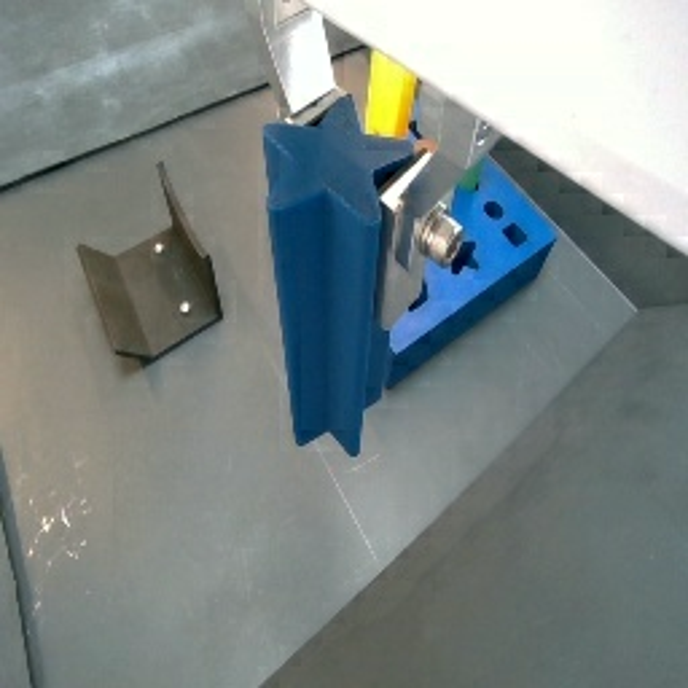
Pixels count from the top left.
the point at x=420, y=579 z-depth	318 millimetres
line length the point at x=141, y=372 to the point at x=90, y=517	111 millimetres
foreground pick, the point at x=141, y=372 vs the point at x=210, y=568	the point at x=210, y=568
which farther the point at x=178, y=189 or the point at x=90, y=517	the point at x=178, y=189
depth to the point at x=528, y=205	477 millimetres
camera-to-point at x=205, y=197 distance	529 millimetres
